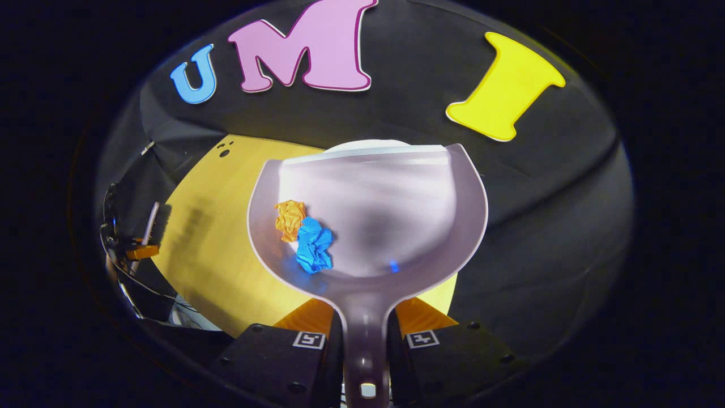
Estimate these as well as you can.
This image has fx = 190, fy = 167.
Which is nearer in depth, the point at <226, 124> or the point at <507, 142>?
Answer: The point at <507, 142> is the nearer one.
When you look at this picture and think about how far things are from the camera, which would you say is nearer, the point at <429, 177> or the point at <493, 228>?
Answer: Pretty sure it's the point at <429, 177>.
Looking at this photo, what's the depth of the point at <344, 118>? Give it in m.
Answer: Approximately 0.40 meters.
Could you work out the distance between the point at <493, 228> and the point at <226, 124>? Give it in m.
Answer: I'd say 1.21 meters.
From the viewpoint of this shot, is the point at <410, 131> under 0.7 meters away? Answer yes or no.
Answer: Yes
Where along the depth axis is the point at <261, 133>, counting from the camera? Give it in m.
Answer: Depth: 0.57 meters.
